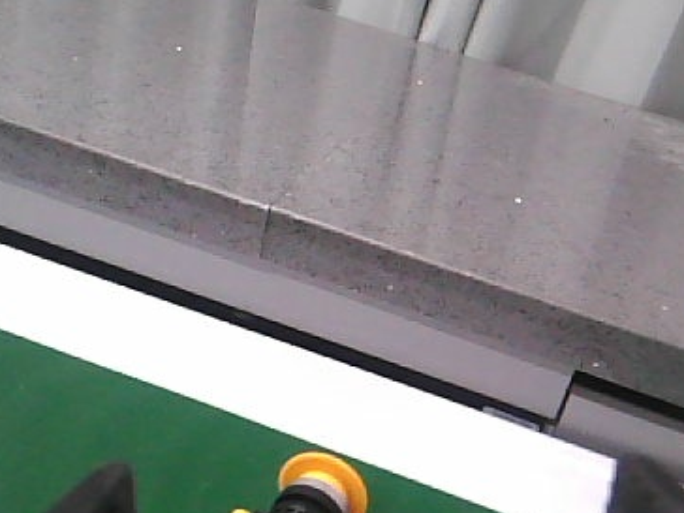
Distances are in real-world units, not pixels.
how far apart the spot at pixel (226, 143) and the spot at pixel (145, 450)
Approx. 32.5 centimeters
Let me check the distance from the spot at pixel (96, 386) to the spot at pixel (626, 371).
Approx. 32.5 centimeters
Of the spot at pixel (226, 143) and the spot at pixel (96, 386), is the latter farther from the camera? Write 1 for yes and 0 for no.
0
How far does the camera sit from the spot at pixel (14, 211)?
Approx. 65.9 centimeters
What's the z-distance of the spot at pixel (626, 371) from the camera?
Approx. 57.6 centimeters
What's the straight distance from the spot at pixel (14, 211) over to the spot at pixel (658, 461)?
Approx. 47.3 centimeters
